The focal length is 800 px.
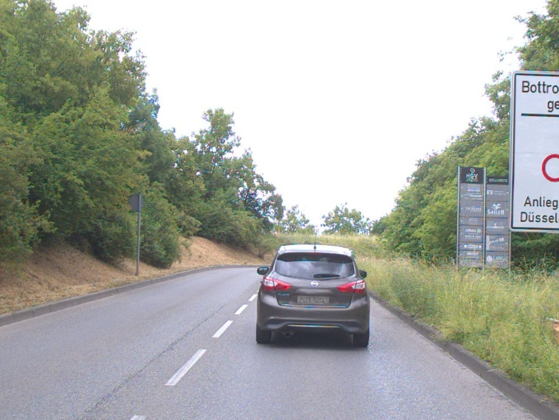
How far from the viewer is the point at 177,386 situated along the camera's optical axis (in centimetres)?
866

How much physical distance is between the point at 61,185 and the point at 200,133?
46.7m

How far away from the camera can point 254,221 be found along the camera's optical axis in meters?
64.0

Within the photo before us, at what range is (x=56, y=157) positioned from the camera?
22730 mm

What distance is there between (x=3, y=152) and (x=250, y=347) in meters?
8.72

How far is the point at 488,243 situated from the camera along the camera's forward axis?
20.8 metres

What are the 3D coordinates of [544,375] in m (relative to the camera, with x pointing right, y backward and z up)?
(2.62, -7.77, -1.55)

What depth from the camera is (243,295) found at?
24.4 meters

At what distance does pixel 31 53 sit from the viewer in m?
26.0

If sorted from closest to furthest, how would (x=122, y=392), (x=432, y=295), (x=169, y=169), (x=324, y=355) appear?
(x=122, y=392)
(x=324, y=355)
(x=432, y=295)
(x=169, y=169)

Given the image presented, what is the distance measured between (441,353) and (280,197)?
6033 centimetres

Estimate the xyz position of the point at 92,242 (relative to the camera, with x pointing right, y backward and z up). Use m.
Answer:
(-7.14, -30.73, -1.18)

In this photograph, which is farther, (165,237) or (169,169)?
(169,169)

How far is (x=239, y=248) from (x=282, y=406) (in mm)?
55496

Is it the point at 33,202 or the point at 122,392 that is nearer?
the point at 122,392

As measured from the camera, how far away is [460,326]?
11992 millimetres

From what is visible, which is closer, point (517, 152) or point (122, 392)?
point (122, 392)

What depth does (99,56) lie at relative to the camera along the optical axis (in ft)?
82.5

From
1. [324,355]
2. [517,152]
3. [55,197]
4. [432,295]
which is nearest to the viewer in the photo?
[517,152]

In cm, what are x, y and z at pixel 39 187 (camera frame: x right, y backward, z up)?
(-656, -2211, 58)

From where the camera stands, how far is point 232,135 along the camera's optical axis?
233 ft

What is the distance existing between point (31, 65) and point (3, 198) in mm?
7033

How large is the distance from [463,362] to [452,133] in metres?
29.2
